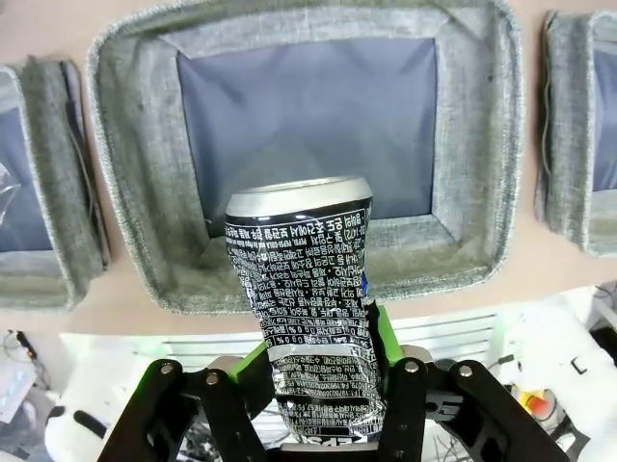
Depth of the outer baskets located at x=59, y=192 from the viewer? 228 millimeters
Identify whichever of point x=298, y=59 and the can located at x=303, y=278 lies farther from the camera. point x=298, y=59
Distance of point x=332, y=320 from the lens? 111 millimeters
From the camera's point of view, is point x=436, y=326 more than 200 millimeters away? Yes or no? yes
